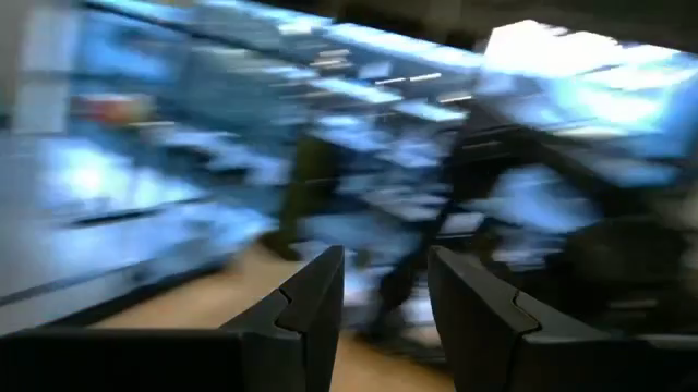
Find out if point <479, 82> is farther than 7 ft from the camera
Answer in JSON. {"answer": true}
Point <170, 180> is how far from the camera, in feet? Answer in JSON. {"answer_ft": 12.1}
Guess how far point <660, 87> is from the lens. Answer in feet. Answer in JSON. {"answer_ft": 9.0}
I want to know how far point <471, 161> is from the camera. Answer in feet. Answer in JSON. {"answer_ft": 1.8}
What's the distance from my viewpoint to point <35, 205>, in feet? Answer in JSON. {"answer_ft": 8.7}
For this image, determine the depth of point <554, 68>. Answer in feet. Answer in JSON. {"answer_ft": 9.7}
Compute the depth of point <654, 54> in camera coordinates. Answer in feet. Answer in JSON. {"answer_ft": 8.9}
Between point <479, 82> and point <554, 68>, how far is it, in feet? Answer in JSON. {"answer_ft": 2.0}
